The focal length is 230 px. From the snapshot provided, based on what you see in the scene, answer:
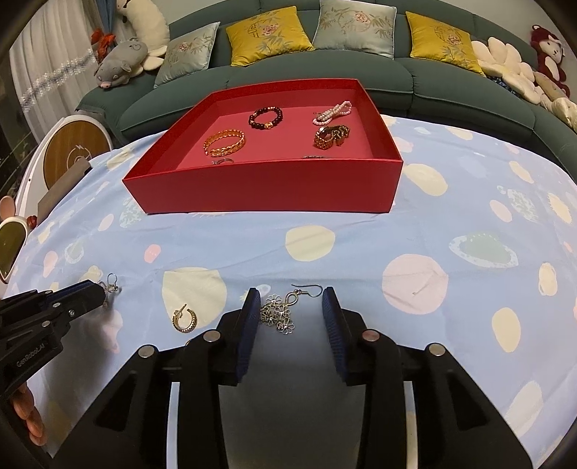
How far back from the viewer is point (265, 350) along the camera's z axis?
0.379ft

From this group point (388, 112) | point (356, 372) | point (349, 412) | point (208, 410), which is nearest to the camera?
point (208, 410)

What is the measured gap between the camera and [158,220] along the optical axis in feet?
0.655

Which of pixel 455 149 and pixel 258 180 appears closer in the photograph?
pixel 258 180

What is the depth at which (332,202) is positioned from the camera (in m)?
0.164

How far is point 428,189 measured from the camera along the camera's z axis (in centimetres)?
17.5

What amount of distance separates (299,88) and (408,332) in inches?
13.50

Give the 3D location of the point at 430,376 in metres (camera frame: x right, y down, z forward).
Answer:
(0.047, 0.047, 0.052)

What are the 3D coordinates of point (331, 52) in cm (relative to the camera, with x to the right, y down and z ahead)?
(19.2, -81.3, 75.1)

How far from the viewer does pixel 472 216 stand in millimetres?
149

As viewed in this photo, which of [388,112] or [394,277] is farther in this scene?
[388,112]

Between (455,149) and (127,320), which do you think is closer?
(127,320)

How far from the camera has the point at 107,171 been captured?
1.023 ft

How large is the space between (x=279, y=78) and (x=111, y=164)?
2.119 feet

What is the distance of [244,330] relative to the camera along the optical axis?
0.263 ft

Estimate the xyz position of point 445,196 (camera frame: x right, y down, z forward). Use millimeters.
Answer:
(143, -35, 167)

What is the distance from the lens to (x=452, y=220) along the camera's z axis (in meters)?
0.150

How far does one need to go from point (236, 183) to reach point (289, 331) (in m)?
0.108

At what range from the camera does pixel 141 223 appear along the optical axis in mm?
203

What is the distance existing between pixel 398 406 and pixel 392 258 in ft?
0.361

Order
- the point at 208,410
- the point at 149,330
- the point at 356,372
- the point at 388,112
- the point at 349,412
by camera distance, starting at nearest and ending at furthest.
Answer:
the point at 208,410
the point at 356,372
the point at 349,412
the point at 149,330
the point at 388,112

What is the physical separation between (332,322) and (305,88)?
1.081ft

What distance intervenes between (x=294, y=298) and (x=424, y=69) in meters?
0.981
